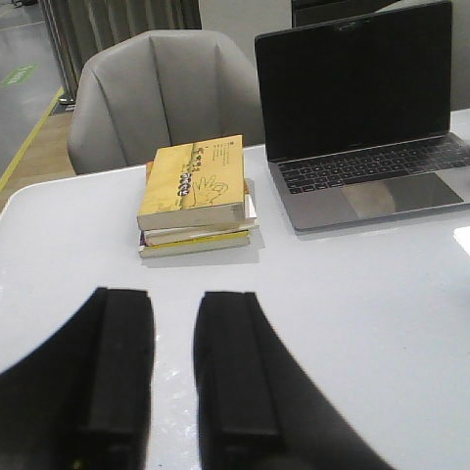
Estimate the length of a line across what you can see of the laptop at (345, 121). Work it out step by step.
Physical size ≈ 29.6 cm
Opposite edges: (265, 137), (448, 103)
Size in the image = √((448 − 265)² + (137 − 103)²) = 186 px
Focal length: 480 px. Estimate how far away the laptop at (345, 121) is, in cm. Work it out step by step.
Depth = focal length × physical size / size in the image = 480 × 29.6 / 186 = 76.4 cm
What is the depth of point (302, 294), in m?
0.56
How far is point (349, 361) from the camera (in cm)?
46.8
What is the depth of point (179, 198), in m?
0.66
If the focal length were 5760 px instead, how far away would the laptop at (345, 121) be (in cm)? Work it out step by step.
Depth = focal length × physical size / size in the image = 5760 × 29.6 / 186 = 916.6 cm
